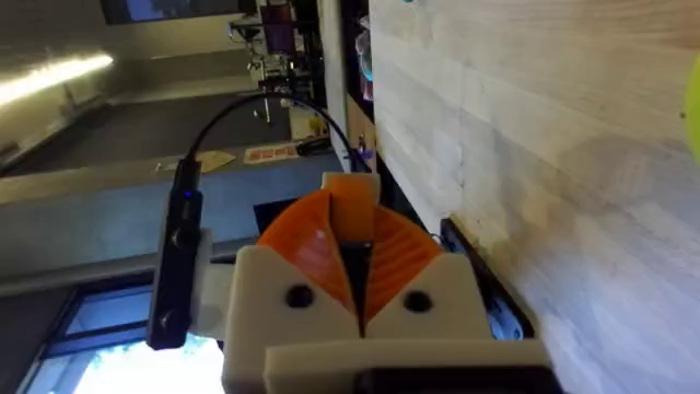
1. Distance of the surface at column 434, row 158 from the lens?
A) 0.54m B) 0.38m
A) 0.54m
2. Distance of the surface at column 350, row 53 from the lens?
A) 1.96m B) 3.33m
A) 1.96m
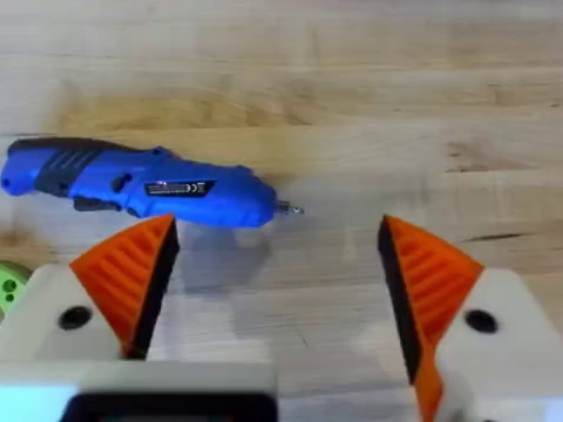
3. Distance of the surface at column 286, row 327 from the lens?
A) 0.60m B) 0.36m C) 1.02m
B) 0.36m
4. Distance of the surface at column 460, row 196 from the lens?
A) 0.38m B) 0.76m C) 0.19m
A) 0.38m
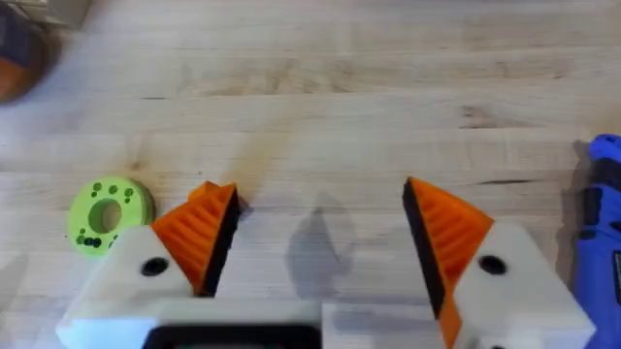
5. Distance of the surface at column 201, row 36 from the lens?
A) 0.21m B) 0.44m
B) 0.44m
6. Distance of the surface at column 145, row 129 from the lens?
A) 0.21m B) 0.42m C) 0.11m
B) 0.42m
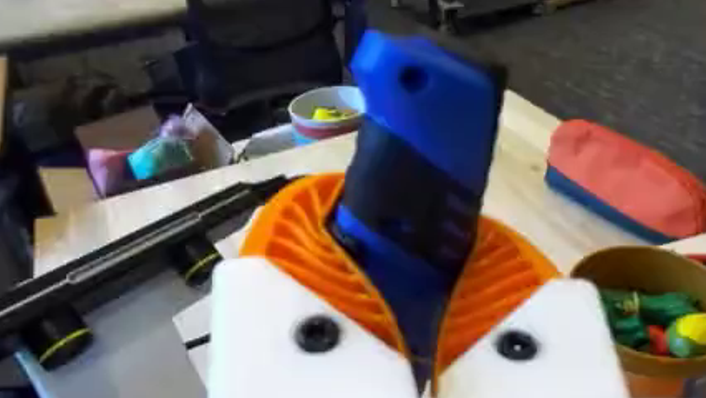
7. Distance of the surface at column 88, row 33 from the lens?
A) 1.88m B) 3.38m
A) 1.88m
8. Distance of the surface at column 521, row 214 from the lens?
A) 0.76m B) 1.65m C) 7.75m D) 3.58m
A) 0.76m
